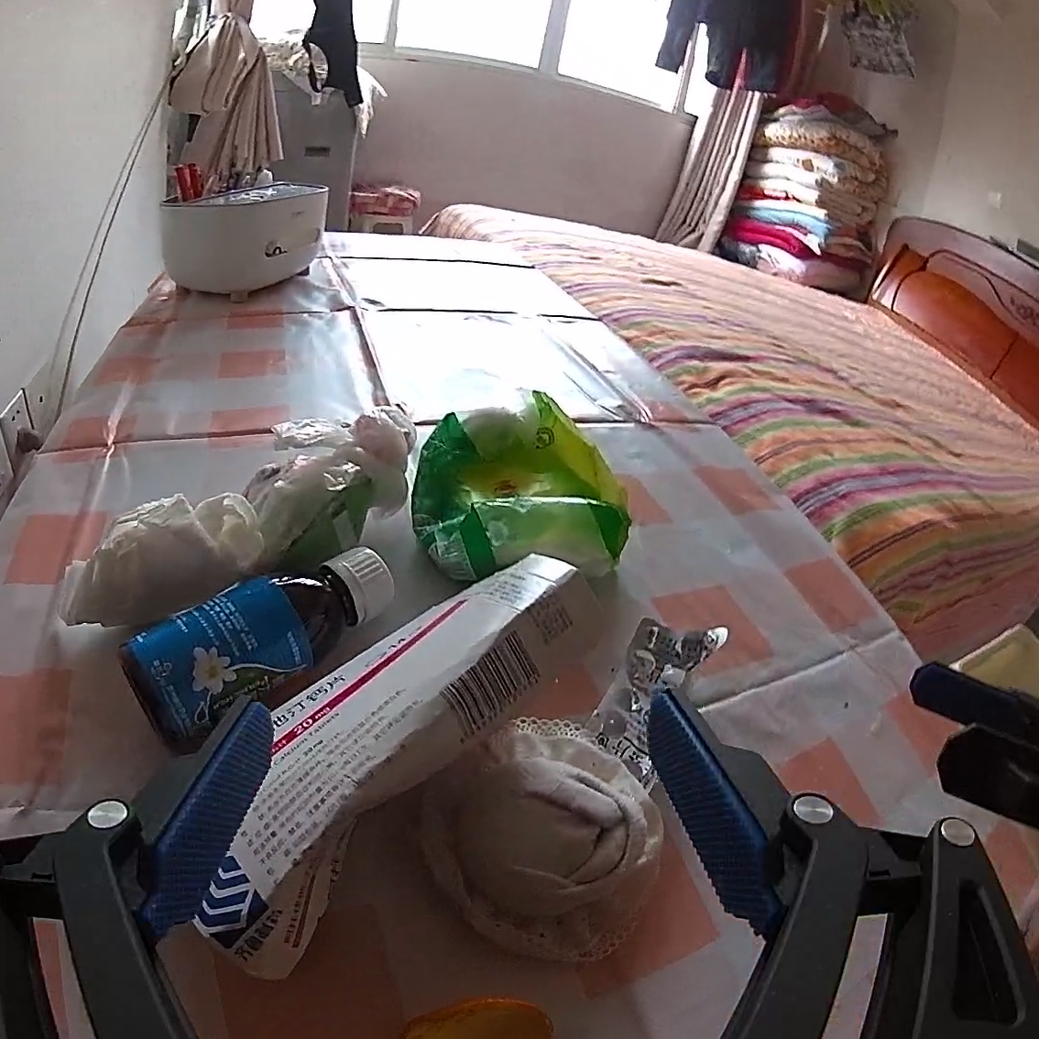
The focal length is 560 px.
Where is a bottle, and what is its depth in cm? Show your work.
Pixel: (264, 629)
Endpoints: (231, 588), (291, 676)
Span in the image = √((291 - 231)² + (676 - 588)²) = 107 px
Actual span ≈ 3.9 cm
Distance = focal length × actual span / span in the image = 560 × 3.9 / 107 = 20.4 cm
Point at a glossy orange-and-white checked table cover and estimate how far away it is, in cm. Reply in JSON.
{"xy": [35, 725], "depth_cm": 17.3}
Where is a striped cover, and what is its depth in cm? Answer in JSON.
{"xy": [930, 539], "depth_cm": 41.2}
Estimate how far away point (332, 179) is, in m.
1.70
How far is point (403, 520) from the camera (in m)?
0.31
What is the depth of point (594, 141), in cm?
221.2
